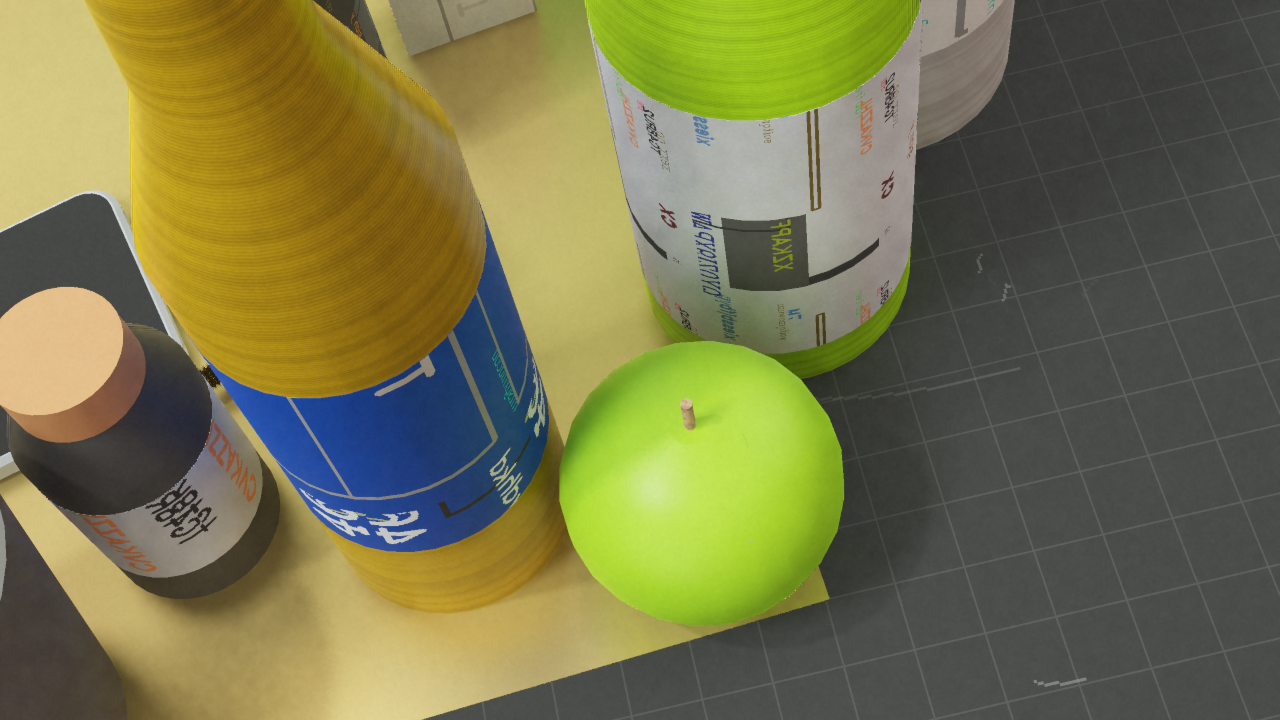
The bottle at (133, 445) vs pixel (203, 91): is the first one farther from the camera? Return JSON. Answer: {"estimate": true}
i need the depth for pixel (385, 246)
Report lengths in centimetres. Return JSON. Answer: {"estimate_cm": 29.3}
Guess how far pixel (48, 495) is from the lens. Report lengths in centimetres. Return JSON. Answer: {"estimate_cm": 37.8}
Check whether pixel (710, 9) lies at a greater depth than pixel (729, 245). Return JSON. Answer: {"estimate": false}
What's the distance to pixel (53, 337) from the camera position in centimetres? Return JSON. Answer: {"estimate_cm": 36.1}
